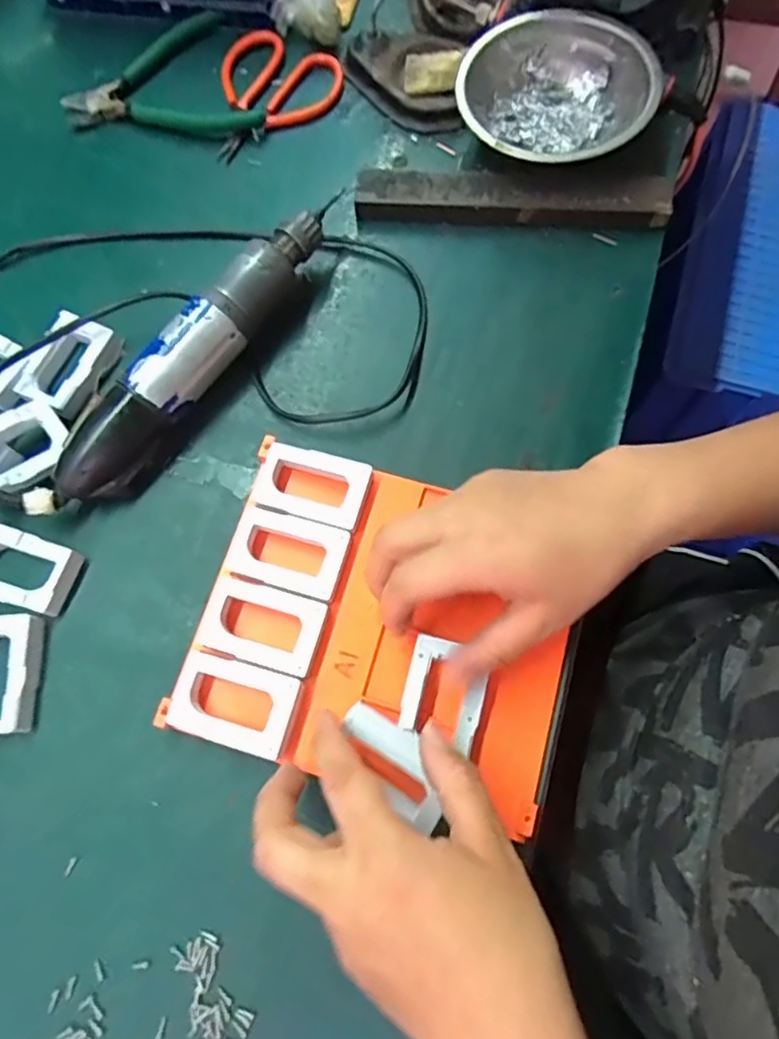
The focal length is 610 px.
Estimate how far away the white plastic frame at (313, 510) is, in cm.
34.0
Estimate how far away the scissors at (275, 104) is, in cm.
44.6
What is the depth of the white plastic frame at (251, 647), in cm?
31.8
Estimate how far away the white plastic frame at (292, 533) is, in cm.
32.7
